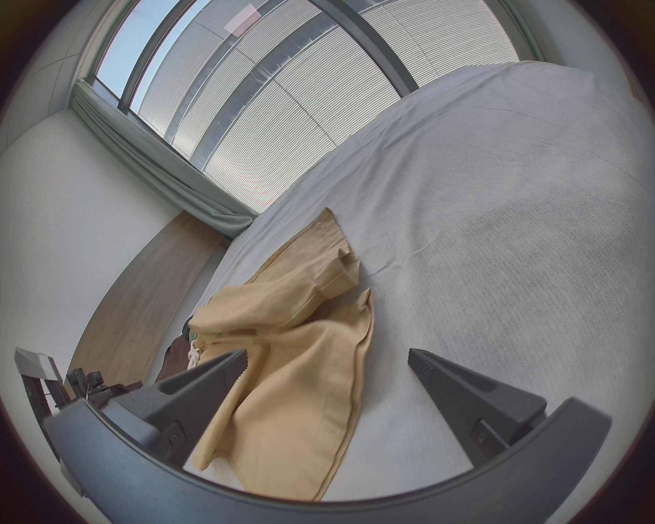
Query: The spot at (302, 247) nearer to the lens than the spot at (367, 266)?
a) No
b) Yes
Result: a
Query: How long would a straight line from the spot at (302, 247) to the spot at (432, 366) be?
a) 9.6 inches
b) 17.7 inches
Result: a
Query: How far is the spot at (367, 266) to the spot at (337, 319)?
a) 1.6 inches
b) 2.2 inches
Result: b
Query: From the spot at (386, 351), how far is the spot at (417, 373)?
a) 0.3 inches
b) 1.1 inches
c) 1.9 inches
d) 0.6 inches
Result: b
Query: Checking: how far is the spot at (249, 130) from my camera right now?
a) 34.9 inches
b) 8.1 inches
c) 16.8 inches
d) 72.4 inches
Result: a
Query: How far into the scene is the spot at (417, 373), counting from the camera?
a) 1.8 inches
b) 3.1 inches
Result: b
Query: Given the spot at (337, 319) and the spot at (386, 351), return the one farther from the camera.
a) the spot at (337, 319)
b) the spot at (386, 351)
Result: a
